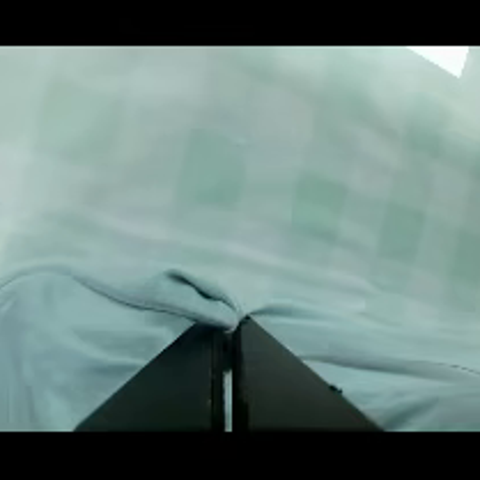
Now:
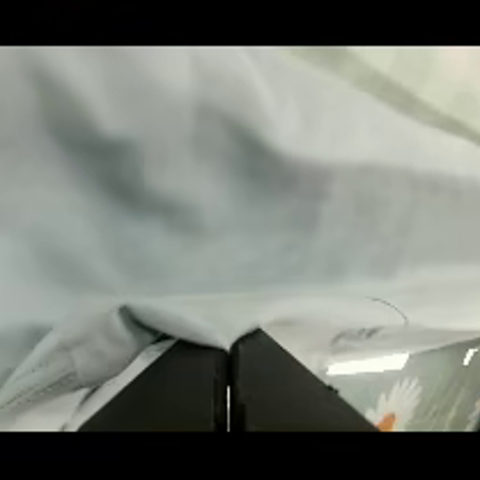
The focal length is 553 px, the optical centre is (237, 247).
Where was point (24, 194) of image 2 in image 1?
out of view
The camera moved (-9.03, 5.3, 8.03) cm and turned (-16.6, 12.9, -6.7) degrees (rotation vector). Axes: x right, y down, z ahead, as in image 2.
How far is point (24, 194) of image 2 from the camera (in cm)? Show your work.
In image 1: out of view, so can't triangulate
Estimated depth ≈ 20.4 cm
